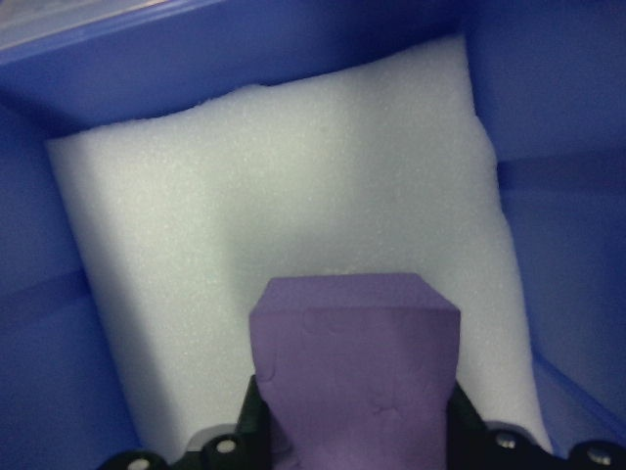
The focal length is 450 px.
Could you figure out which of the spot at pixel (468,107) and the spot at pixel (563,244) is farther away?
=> spot at pixel (468,107)
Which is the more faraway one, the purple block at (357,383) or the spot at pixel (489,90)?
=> spot at pixel (489,90)
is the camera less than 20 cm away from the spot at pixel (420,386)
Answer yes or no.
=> yes
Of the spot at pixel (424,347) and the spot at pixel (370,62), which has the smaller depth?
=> spot at pixel (424,347)
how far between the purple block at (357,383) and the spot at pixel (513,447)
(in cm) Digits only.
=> 4.2
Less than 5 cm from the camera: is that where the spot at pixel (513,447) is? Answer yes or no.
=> no
